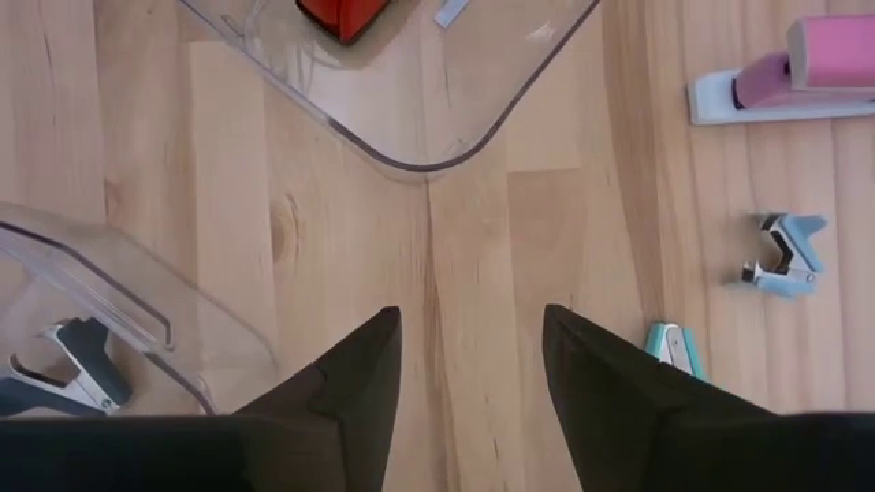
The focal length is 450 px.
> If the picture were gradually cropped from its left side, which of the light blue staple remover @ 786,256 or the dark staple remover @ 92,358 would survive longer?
The light blue staple remover
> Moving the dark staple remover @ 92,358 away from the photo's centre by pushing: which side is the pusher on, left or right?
Right
